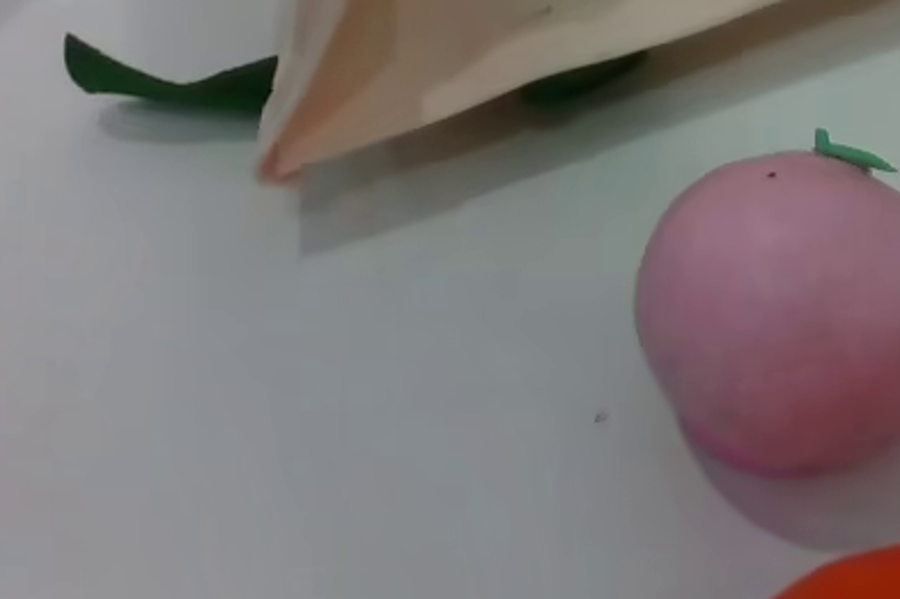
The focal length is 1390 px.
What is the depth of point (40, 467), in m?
0.350
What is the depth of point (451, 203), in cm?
37.4
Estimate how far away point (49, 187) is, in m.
0.428
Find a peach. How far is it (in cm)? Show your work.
Pixel: (807, 306)
Opposite edges: (730, 164), (880, 450)
Apparent size = sqrt((880 - 730)**2 + (450 - 164)**2) = 323 px
Physical size ~ 6.2 cm
Distance from the camera = focal length * physical size / apparent size = 1390 * 6.2 / 323 = 26.7 cm
